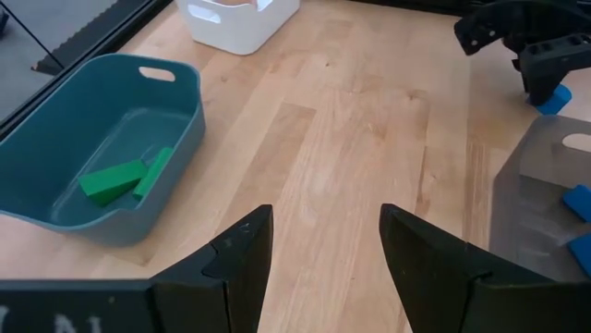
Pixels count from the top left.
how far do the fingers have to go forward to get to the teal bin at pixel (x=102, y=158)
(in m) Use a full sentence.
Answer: The forward offset of the teal bin at pixel (x=102, y=158) from the gripper's fingertips along the tool axis is 0.24 m.
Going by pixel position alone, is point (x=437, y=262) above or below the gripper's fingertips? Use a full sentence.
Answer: Point (x=437, y=262) appears below the gripper's fingertips in the image.
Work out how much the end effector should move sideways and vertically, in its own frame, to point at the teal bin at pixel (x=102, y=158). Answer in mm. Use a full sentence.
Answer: The in-plane displacement from the gripper axis to the teal bin at pixel (x=102, y=158) amounts to 244 mm left and 53 mm down.
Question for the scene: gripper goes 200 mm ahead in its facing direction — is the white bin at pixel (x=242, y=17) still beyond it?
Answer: yes
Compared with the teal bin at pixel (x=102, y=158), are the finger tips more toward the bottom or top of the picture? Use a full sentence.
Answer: The finger tips are closer to the bottom edge than the teal bin at pixel (x=102, y=158).
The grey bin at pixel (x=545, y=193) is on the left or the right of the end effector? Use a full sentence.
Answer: The grey bin at pixel (x=545, y=193) lies to the gripper's right.
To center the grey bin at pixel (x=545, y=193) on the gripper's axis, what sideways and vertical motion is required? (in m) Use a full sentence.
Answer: The in-plane displacement from the gripper axis to the grey bin at pixel (x=545, y=193) amounts to 0.25 m right and 0.07 m down.
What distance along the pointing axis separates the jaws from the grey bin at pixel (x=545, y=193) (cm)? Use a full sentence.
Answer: The forward distance from the fingertips along the tool axis to the grey bin at pixel (x=545, y=193) is 19 cm.
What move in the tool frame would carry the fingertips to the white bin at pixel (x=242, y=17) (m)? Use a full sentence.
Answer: The fingertips will meet the white bin at pixel (x=242, y=17) after a gripper-frame move of 0.09 m left, 0.11 m up and 0.35 m forward.
